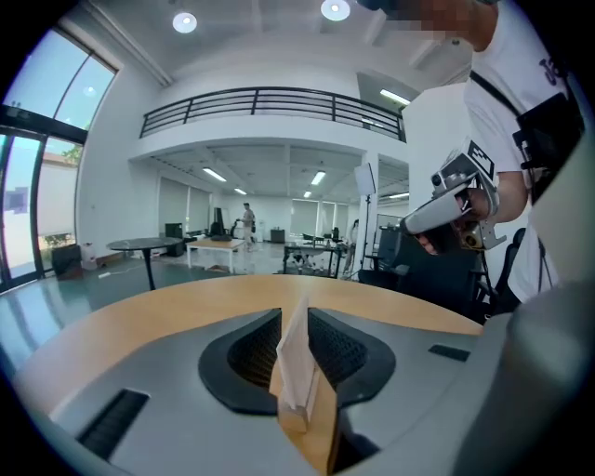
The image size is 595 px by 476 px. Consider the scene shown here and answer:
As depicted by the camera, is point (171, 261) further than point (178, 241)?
Yes

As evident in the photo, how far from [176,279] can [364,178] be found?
3.02 meters

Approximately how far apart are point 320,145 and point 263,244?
13.374 ft

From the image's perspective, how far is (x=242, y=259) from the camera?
3969mm

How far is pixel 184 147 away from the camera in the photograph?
1.91 m

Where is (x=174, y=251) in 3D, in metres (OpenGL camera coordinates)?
(-3.490, -0.252, -3.325)

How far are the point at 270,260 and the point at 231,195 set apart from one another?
10.089 ft

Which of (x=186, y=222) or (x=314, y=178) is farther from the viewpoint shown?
(x=186, y=222)

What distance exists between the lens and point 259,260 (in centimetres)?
408.9

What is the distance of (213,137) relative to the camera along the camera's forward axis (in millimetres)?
1808

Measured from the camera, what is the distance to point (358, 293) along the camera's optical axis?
42.1cm

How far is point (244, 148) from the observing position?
2569 millimetres

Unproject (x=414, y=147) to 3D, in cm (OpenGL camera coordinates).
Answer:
(215.6, 173.8, -181.0)

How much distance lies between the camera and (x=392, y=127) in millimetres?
2064

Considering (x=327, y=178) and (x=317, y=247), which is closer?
(x=317, y=247)

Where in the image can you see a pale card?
(293,367)

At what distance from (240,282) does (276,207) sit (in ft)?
16.35

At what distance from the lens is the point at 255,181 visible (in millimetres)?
4730
